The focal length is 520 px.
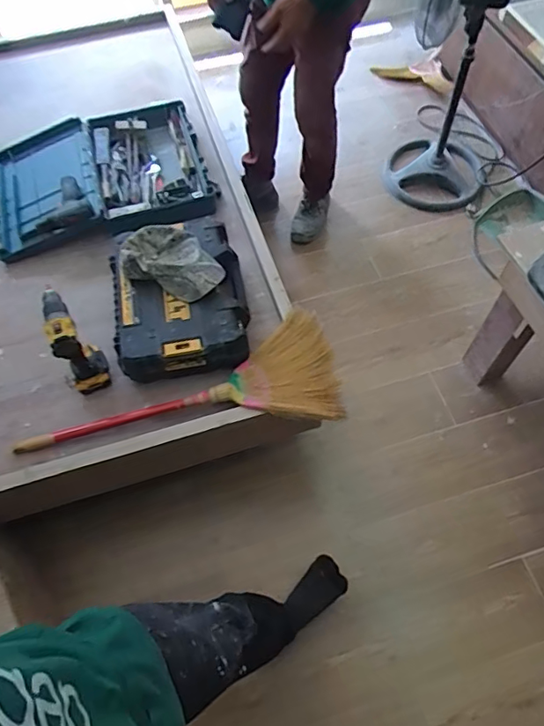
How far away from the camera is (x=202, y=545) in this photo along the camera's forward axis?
143.6 centimetres

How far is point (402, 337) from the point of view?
5.697 ft

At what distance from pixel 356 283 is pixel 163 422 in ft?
3.13

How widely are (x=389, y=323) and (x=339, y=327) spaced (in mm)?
177

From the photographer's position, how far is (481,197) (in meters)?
1.99

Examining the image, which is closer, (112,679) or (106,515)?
(112,679)

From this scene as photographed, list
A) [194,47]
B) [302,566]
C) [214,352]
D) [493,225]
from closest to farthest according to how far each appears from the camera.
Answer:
[214,352]
[302,566]
[493,225]
[194,47]

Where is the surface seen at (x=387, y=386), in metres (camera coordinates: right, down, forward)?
(0.369, 0.074, 1.648)

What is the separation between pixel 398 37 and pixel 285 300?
1.62 m

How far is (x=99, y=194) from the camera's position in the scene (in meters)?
1.43

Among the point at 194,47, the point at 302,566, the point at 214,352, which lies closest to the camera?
the point at 214,352

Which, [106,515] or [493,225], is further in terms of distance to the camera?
[493,225]

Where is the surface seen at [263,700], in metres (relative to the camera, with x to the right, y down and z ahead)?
(-0.020, 0.806, 1.235)

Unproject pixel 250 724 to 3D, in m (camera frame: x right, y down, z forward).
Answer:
(-0.050, 0.840, 1.203)

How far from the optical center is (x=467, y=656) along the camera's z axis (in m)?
1.27

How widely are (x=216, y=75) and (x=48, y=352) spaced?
166.7cm

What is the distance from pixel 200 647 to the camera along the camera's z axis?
0.77m

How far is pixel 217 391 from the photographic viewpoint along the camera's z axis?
1.20 metres

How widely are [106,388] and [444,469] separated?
983mm

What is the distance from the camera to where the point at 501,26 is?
5.996 ft

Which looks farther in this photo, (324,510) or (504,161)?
(504,161)

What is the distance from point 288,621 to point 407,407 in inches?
29.27

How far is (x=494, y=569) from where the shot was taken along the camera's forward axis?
4.519ft
